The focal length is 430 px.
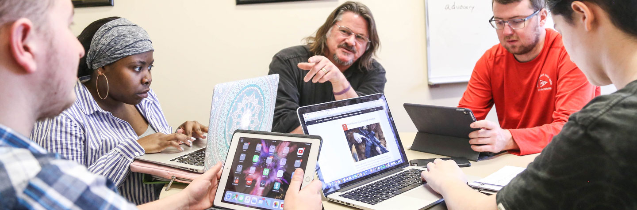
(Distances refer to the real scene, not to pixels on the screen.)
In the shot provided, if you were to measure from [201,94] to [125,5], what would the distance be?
696mm

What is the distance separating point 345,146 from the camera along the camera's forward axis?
121cm

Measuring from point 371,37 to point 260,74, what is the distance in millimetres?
841

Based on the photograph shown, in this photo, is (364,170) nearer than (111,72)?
Yes

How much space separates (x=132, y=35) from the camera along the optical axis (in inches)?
61.2

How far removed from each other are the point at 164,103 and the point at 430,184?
209 centimetres

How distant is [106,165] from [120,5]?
63.4 inches

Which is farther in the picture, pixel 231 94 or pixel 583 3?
pixel 231 94

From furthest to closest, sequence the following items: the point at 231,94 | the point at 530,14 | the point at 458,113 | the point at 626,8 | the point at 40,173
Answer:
the point at 530,14 > the point at 458,113 > the point at 231,94 > the point at 626,8 > the point at 40,173

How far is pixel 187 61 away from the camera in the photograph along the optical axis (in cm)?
272

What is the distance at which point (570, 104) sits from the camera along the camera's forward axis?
5.59ft

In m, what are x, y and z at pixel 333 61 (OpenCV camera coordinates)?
(0.08, -0.23, 2.27)

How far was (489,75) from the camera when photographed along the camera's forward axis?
2.09 meters

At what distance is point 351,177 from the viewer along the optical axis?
3.90 feet

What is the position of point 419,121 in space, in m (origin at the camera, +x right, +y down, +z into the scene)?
(0.38, 0.06, 1.62)

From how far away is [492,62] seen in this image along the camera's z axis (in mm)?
2096

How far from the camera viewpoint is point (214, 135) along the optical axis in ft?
3.91

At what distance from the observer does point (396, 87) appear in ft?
9.62

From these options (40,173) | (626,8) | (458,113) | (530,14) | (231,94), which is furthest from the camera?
(530,14)

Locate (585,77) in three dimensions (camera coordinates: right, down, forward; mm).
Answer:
(1071, -109, 1739)

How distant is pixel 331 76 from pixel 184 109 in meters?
1.36

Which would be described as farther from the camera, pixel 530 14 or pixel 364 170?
pixel 530 14

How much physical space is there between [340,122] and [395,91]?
69.6 inches
